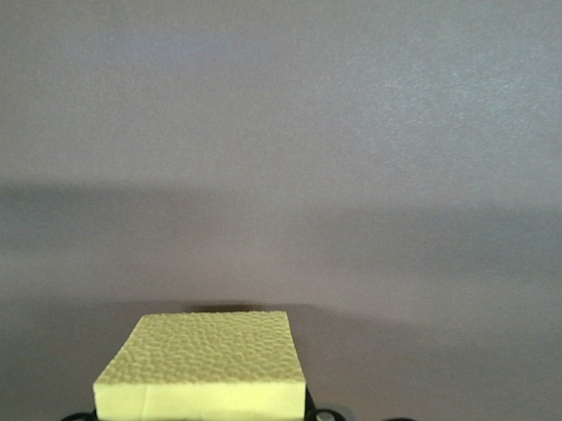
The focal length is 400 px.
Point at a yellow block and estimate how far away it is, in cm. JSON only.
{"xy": [201, 393], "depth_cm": 10.4}
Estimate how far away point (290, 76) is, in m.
0.171
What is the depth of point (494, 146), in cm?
17.1
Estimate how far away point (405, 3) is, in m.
0.162
